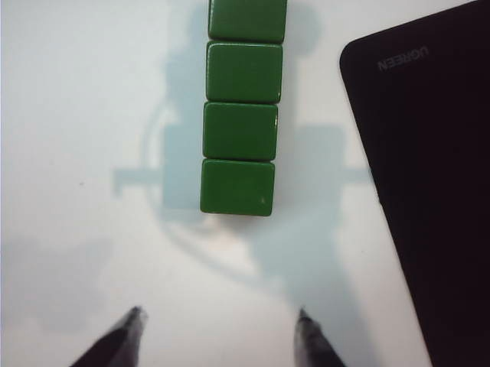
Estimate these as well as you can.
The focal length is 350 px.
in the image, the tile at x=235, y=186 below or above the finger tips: Above.
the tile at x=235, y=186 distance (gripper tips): 11.7cm.
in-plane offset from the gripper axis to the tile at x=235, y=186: Left 0.1cm and down 2.2cm.
